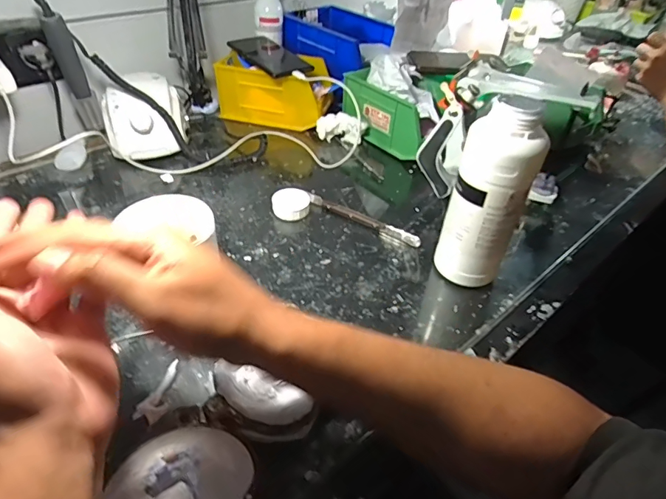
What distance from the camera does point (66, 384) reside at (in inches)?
8.36

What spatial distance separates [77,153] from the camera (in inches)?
23.45

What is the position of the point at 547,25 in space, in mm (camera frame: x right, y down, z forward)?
(623, -650, 1265)

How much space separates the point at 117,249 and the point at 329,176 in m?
0.418

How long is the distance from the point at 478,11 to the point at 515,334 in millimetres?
939

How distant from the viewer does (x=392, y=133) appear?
0.662 meters

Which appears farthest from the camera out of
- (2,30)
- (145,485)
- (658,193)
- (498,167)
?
(658,193)

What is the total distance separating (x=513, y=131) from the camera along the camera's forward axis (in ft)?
1.183

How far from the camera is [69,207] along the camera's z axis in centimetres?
74.0

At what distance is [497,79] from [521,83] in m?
0.032

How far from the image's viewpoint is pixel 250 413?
31.4 centimetres

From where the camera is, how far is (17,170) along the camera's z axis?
23.22 inches

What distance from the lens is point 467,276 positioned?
1.478 feet

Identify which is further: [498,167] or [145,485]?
[498,167]

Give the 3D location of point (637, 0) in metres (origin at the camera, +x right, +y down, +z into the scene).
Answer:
(1.019, -0.832, 1.452)

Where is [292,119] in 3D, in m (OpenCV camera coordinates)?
(-0.064, -0.208, 0.701)

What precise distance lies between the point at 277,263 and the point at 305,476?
0.226 meters

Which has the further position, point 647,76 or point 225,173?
point 647,76

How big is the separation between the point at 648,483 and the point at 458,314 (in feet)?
0.707

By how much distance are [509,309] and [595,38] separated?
3.679ft

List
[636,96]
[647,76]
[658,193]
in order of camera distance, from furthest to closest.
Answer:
[636,96]
[647,76]
[658,193]

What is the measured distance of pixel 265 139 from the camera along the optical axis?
0.647 m

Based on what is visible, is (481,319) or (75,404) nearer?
(75,404)
